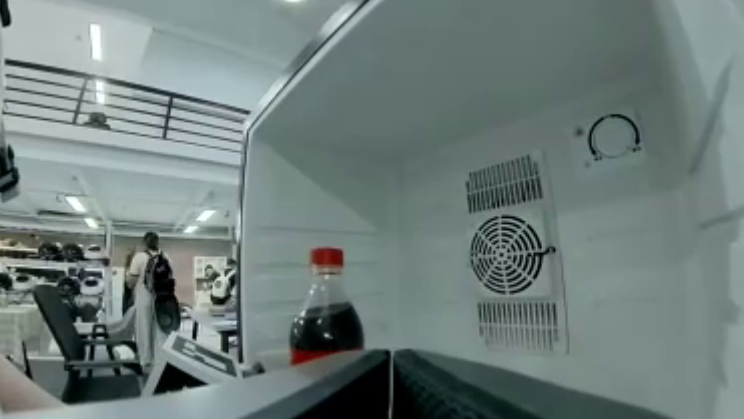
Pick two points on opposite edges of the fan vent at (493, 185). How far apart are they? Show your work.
Real size ≈ 8.7 cm
Edges: (466, 192), (541, 175)
Size in pixels = sqrt((541 - 466)^2 + (192 - 175)^2) = 77 px
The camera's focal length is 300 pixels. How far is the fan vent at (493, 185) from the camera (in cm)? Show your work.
Depth = focal length * real size / size in pixels = 300 * 8.7 / 77 = 33.9 cm
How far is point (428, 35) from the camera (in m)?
0.19
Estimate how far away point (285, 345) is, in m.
0.30
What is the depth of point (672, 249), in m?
0.20
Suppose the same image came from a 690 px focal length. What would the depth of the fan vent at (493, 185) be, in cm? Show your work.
Depth = focal length * real size / size in pixels = 690 * 8.7 / 77 = 78.0 cm
